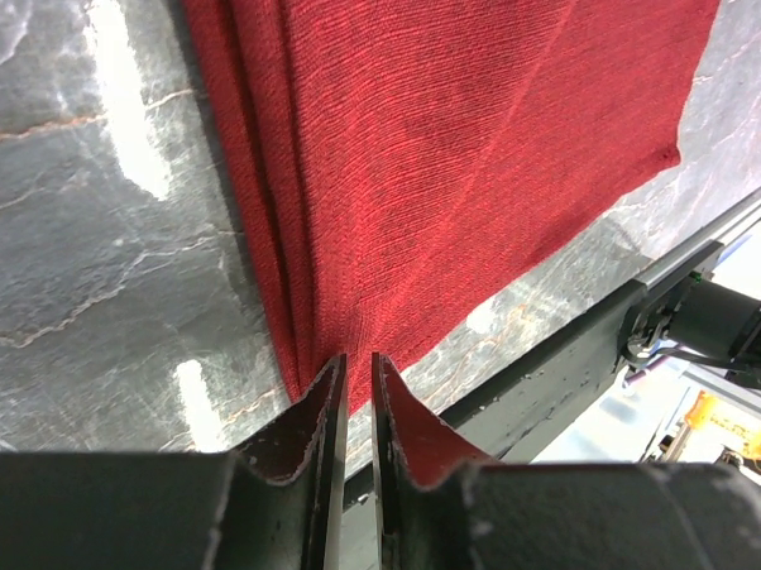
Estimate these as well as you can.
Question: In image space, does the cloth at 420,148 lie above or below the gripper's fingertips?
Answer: In the picture, the cloth at 420,148 is above the gripper's fingertips.

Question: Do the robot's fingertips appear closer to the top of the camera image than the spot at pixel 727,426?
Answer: Yes.

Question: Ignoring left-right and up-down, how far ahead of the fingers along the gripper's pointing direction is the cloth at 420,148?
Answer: Roughly 4.6 cm.

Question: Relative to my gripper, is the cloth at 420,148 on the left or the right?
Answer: I'd say right.

